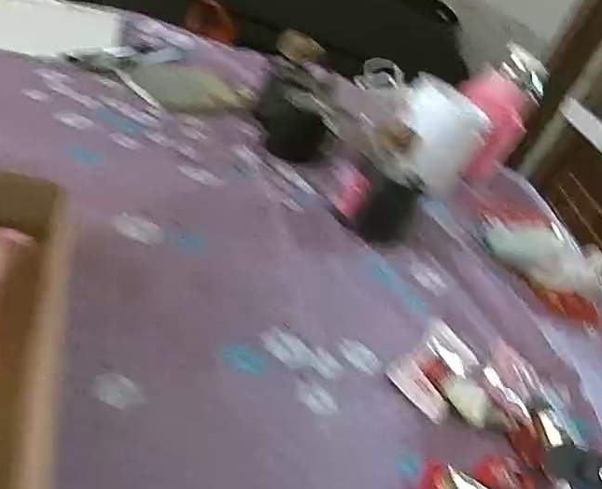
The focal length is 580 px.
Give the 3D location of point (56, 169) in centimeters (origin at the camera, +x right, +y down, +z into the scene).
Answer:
(-15.6, -5.5, 35.3)

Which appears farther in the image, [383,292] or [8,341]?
[383,292]

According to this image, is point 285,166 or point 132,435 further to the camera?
point 285,166

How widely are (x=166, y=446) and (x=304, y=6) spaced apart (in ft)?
4.910

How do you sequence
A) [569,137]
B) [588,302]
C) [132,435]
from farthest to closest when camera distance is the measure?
[569,137] > [588,302] > [132,435]

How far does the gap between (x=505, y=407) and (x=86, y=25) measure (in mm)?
561

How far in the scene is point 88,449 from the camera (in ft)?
0.680

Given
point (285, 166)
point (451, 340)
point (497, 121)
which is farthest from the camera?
point (497, 121)

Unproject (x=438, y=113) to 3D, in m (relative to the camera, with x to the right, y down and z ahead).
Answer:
(0.137, -0.135, 0.557)

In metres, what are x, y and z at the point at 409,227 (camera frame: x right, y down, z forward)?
(0.093, -0.017, 0.496)

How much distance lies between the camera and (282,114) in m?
0.501

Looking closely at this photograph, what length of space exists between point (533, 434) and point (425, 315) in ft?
0.378

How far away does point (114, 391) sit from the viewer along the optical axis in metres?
0.238

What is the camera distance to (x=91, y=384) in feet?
0.770

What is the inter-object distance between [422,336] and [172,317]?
0.591ft

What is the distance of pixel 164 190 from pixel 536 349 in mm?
317

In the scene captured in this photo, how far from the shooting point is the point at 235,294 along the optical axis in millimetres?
329

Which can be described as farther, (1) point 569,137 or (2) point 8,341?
(1) point 569,137

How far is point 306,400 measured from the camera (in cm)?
28.8

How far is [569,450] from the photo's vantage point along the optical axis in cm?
24.8

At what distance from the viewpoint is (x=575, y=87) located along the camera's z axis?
1.624 meters

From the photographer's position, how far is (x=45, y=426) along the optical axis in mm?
168

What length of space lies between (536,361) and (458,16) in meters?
1.634
